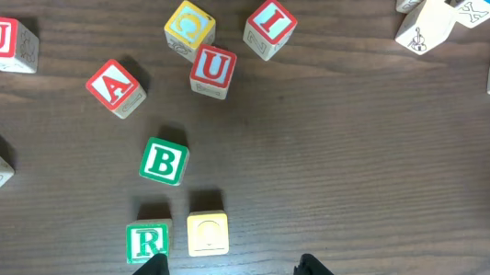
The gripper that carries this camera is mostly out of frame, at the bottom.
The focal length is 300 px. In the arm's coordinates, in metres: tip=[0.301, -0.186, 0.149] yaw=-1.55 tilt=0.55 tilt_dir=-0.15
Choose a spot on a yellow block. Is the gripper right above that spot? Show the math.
Yellow block: pixel (206, 222)
Going straight down, the gripper lands at: (210, 226)
Error right in the image ≈ -0.003 m
Error up in the image ≈ 0.003 m
Image right, in the arm's axes = (cos(yaw), sin(yaw)) = (cos(-1.55), sin(-1.55)) = (0.021, -1.000)
Image up, in the arm's axes = (-sin(yaw), cos(yaw)) = (1.000, 0.021)
Move = error right × image right + error up × image up = -0.003 × (0.021, -1.000) + 0.003 × (1.000, 0.021) = (0.003, 0.003) m
New position = tip + move = (0.301, -0.186) + (0.003, 0.003) = (0.304, -0.183) m
Distance to move = √(0.003² + 0.003²) = 0.004 m
Lined up (within 0.02 m)? 0.004 < 0.02, so yes
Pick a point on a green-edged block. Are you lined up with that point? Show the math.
Green-edged block: pixel (165, 157)
Going straight down, the gripper lands at: (210, 226)
Error right in the image ≈ -0.034 m
Error up in the image ≈ 0.051 m
Image right, in the arm's axes = (cos(yaw), sin(yaw)) = (cos(-1.55), sin(-1.55)) = (0.021, -1.000)
Image up, in the arm's axes = (-sin(yaw), cos(yaw)) = (1.000, 0.021)
Move = error right × image right + error up × image up = -0.034 × (0.021, -1.000) + 0.051 × (1.000, 0.021) = (0.050, 0.035) m
New position = tip + move = (0.301, -0.186) + (0.050, 0.035) = (0.351, -0.151) m
Distance to move = √(0.050² + 0.035²) = 0.061 m
Lined up (within 0.02 m)? 0.061 ≥ 0.02, so no
